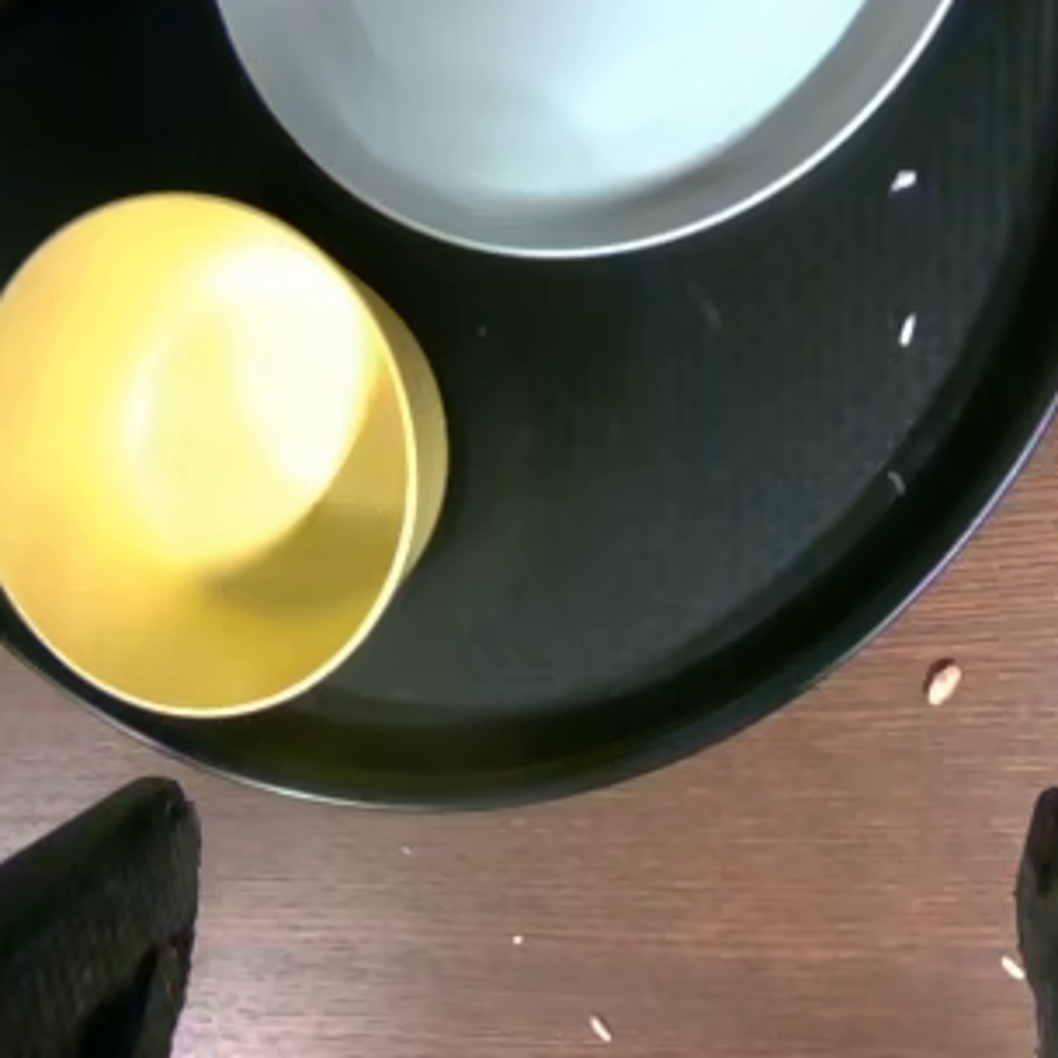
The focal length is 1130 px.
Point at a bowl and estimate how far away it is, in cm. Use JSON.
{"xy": [206, 438], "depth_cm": 30.3}
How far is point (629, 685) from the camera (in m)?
0.282
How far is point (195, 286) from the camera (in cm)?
29.3
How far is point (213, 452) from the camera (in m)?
0.303
